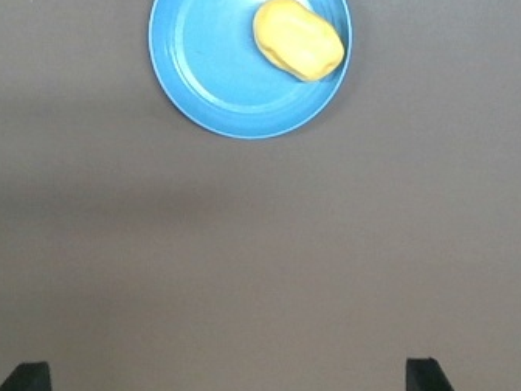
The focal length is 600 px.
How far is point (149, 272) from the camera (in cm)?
66.1
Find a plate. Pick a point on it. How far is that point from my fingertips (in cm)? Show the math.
Where the fingertips would meet: pixel (229, 370), depth ≈ 16.4 cm
Plate: pixel (211, 70), depth ≈ 60.7 cm
Ahead = object depth - fingertip depth = 60.7 - 16.4 = 44.3 cm
Right of the fingertips ≈ -4.7 cm
Down from the fingertips ≈ -14.1 cm
Straight-line distance = sqrt(ahead^2 + right^2 + down^2) = sqrt(44.3^2 + (-4.7)^2 + (-14.1)^2) = 46.7 cm
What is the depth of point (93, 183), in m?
0.64
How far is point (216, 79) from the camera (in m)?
0.61
